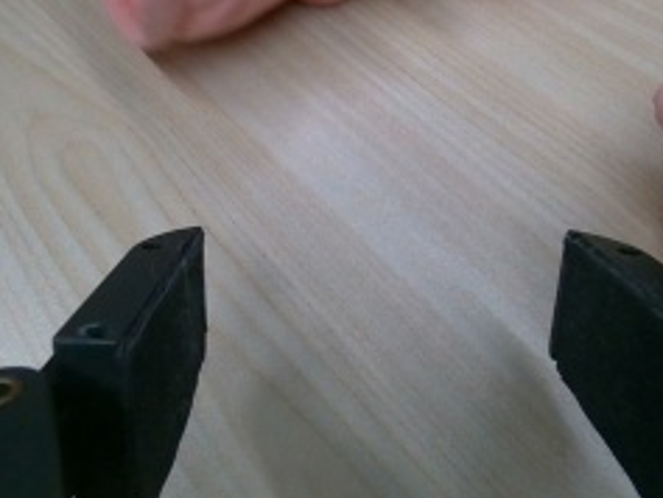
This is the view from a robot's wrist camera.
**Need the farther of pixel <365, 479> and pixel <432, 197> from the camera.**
Pixel <432, 197>

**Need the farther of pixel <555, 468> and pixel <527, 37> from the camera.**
Pixel <527, 37>

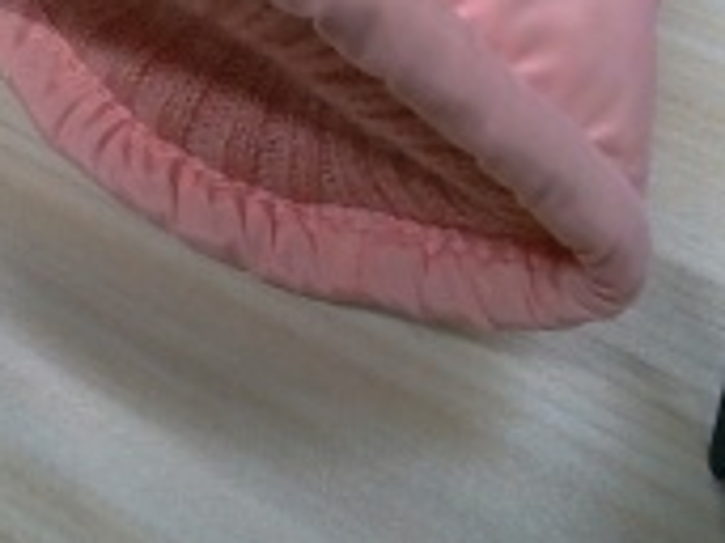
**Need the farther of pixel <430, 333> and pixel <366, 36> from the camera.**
Pixel <430, 333>

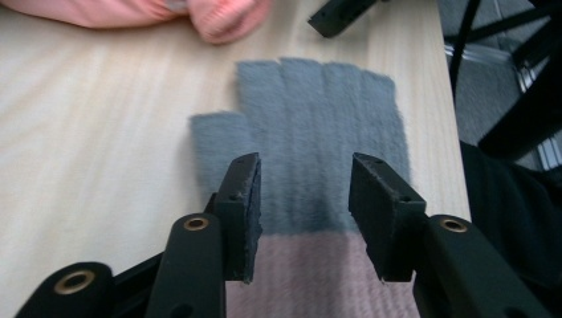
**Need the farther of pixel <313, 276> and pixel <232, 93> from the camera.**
Pixel <232, 93>

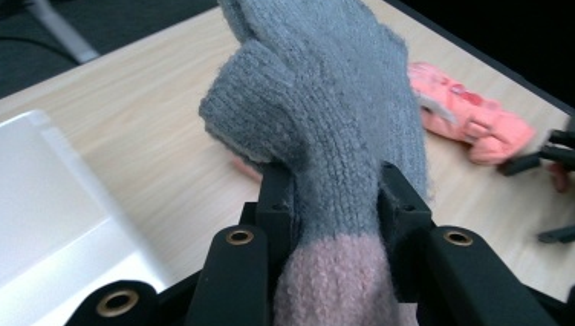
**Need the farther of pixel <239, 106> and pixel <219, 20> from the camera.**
Pixel <219, 20>

